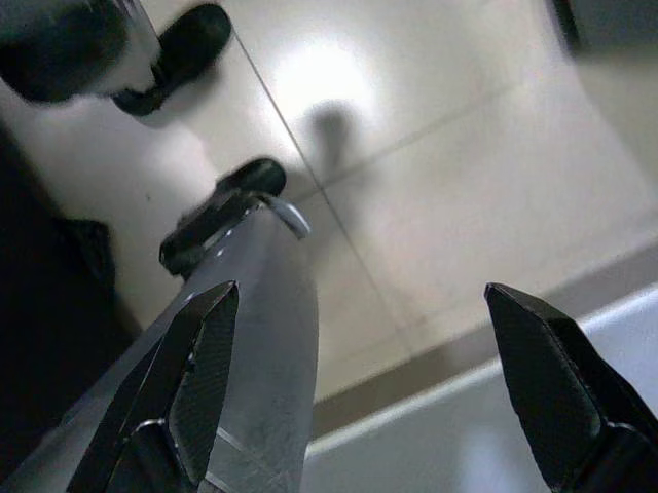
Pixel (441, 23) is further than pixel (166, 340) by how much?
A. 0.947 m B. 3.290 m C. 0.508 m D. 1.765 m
C. 0.508 m

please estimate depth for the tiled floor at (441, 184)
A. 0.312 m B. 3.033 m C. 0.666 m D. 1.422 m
C. 0.666 m

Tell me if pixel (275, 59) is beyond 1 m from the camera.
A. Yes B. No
B. No

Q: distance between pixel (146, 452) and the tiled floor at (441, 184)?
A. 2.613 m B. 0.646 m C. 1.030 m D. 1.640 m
B. 0.646 m

